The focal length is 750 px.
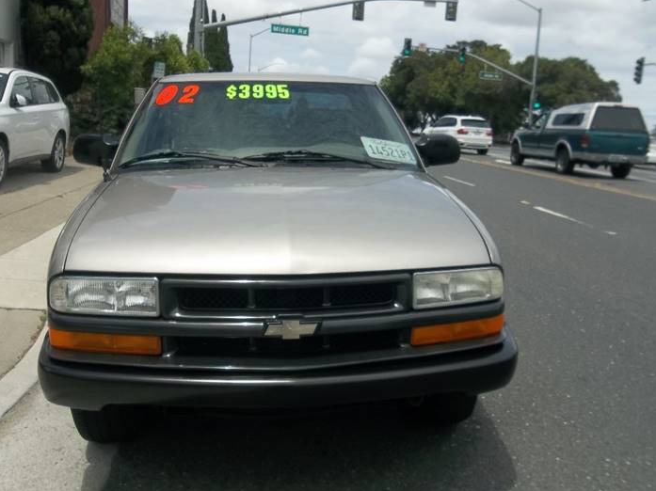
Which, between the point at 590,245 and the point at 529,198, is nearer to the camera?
the point at 590,245

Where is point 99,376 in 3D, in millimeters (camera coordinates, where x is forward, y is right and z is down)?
(2628, -797, 458)

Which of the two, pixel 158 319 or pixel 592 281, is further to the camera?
pixel 592 281

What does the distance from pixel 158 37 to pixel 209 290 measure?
21.1 m

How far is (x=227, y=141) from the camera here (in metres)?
4.01

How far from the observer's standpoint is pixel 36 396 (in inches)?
155

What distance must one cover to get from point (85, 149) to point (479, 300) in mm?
2842

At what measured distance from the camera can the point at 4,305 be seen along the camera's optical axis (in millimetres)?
5320

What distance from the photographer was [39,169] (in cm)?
1362

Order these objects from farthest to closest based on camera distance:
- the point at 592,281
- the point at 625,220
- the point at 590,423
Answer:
1. the point at 625,220
2. the point at 592,281
3. the point at 590,423

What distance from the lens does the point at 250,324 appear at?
257 cm

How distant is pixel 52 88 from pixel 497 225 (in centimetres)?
806

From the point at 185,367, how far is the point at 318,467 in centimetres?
89

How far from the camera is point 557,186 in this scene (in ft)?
54.8

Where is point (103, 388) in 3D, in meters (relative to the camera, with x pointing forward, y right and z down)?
(2.63, -0.79, 0.50)

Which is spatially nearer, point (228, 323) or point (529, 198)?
point (228, 323)

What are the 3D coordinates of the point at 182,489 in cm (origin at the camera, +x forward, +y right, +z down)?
(298, -58, 96)

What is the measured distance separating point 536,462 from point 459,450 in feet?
1.09

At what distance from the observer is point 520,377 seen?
4.30 m

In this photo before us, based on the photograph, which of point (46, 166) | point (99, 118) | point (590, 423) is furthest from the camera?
point (99, 118)

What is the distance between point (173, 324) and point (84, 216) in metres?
0.75

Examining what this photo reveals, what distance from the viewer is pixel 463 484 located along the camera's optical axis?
10.0 feet

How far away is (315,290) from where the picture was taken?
2635 millimetres
